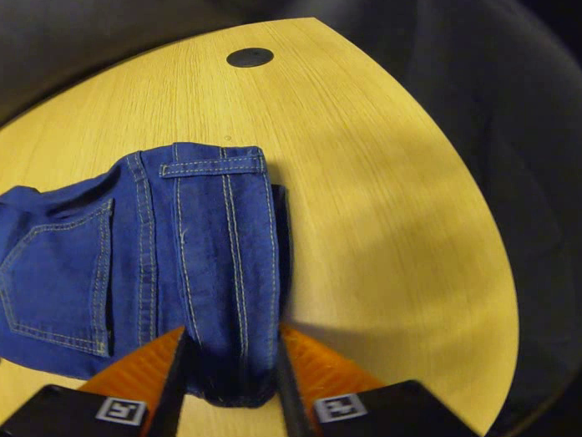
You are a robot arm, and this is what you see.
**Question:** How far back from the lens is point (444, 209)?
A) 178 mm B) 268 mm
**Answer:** A)

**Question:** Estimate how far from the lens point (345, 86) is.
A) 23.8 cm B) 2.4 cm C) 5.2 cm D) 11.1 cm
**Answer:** A)

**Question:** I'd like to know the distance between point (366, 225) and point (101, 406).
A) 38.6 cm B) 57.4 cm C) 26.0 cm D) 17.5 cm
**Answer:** D)

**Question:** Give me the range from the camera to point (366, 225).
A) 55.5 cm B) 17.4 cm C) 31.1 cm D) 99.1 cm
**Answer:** B)

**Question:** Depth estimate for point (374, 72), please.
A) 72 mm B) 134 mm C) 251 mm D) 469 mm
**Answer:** C)

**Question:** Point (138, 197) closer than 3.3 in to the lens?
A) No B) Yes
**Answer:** A)

